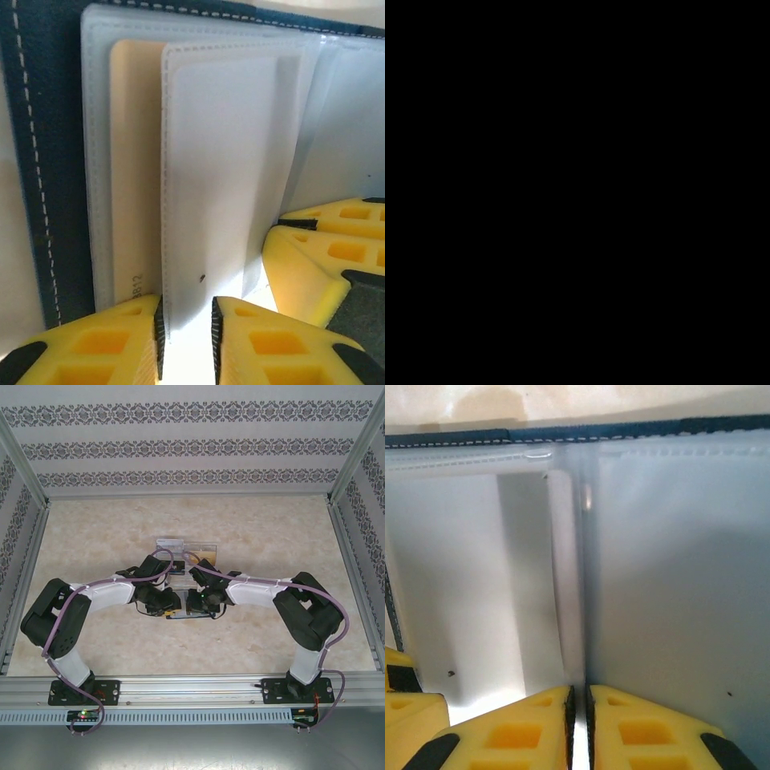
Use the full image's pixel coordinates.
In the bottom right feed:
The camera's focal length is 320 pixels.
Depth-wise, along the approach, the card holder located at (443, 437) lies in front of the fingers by 27 mm.
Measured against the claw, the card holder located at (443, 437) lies left.
